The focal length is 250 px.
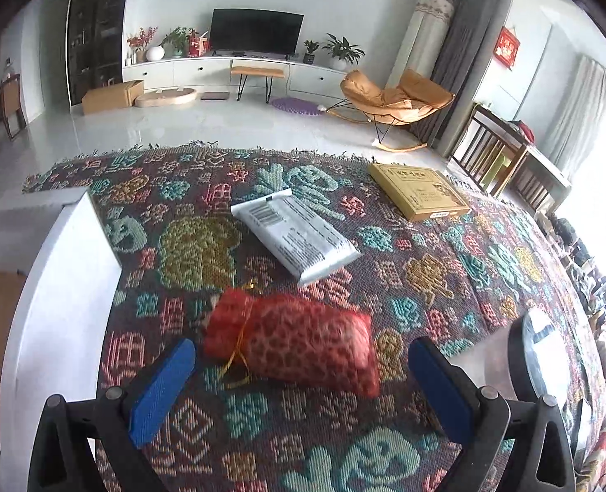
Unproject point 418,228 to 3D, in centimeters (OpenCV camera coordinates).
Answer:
(17.1, -2.8, 35.1)

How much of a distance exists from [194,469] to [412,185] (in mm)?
464

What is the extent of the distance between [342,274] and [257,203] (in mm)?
123

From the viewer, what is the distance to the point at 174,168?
1.077 feet

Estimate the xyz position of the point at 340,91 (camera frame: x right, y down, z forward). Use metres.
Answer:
(0.383, -1.587, 2.229)

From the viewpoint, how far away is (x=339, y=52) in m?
1.984

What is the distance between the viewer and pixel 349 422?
166 mm

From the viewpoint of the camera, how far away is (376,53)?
6.651 feet

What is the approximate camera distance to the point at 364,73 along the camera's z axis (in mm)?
2200

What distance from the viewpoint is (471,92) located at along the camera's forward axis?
1631 millimetres

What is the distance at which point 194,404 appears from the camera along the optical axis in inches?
5.92

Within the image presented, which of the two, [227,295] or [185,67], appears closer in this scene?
[227,295]

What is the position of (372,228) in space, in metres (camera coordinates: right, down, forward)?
(0.092, -0.024, 0.326)

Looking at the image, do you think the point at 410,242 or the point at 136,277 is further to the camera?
the point at 410,242

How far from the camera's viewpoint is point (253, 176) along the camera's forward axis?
0.347 meters

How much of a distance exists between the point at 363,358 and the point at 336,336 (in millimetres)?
28

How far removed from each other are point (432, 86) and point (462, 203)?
1952mm

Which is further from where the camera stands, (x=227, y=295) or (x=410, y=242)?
(x=410, y=242)

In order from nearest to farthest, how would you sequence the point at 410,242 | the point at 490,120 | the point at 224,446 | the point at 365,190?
the point at 224,446, the point at 410,242, the point at 365,190, the point at 490,120

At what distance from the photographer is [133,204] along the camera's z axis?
0.268 metres

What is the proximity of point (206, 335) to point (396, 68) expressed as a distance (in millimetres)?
2878

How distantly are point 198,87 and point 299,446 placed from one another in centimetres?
273.9

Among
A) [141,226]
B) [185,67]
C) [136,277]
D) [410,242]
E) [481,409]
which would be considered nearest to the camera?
[481,409]
